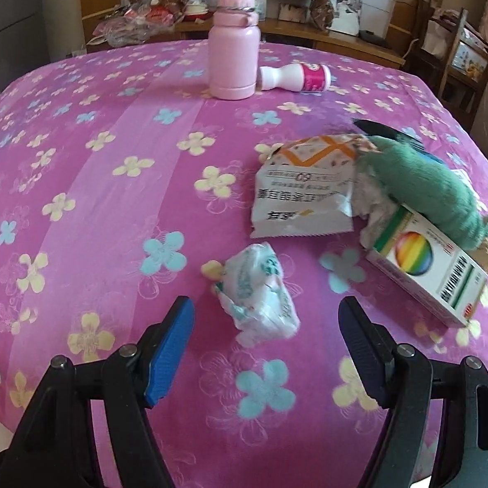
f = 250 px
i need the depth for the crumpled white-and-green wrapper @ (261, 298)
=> 5.0 inches
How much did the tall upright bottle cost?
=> I can't tell the bottle's price from the photo.
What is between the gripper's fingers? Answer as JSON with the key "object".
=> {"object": "crumpled wrapper"}
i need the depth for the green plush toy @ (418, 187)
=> 6.1 inches
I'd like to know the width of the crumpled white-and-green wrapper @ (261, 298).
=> 1.4 inches
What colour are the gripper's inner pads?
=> The gripper's inner pads are blue.
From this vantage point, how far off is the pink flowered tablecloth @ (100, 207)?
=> 7.6 inches
